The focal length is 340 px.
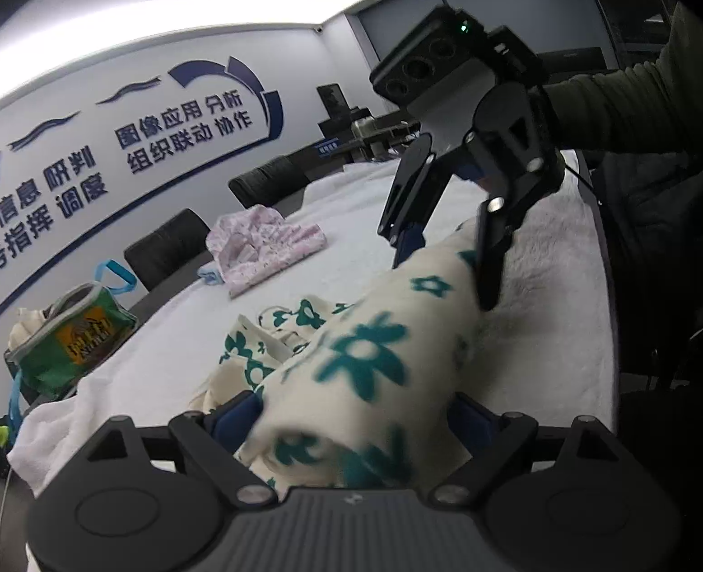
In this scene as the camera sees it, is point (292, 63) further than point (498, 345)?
Yes

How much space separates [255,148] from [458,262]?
11.265 ft

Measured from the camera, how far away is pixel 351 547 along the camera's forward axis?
0.040 metres

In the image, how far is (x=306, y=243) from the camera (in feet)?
1.644

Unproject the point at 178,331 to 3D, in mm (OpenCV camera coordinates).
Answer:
(-262, 64, 459)

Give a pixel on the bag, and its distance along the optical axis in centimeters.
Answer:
(68, 340), 48.9 centimeters

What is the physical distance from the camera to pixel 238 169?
2.986m

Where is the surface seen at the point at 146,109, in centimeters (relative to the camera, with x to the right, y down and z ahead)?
(-176.9, -158.9, 224.0)

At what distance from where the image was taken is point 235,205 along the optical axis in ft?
9.727

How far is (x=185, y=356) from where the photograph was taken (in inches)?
14.48

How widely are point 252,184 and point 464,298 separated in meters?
1.838

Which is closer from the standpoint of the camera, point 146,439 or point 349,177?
point 146,439

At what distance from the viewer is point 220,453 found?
0.240 feet

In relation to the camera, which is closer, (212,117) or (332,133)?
(212,117)

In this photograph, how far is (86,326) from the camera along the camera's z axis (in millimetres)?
524

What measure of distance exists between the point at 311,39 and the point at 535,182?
15.999 feet

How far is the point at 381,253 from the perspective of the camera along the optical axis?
39.9 centimetres

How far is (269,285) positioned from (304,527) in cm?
42.8
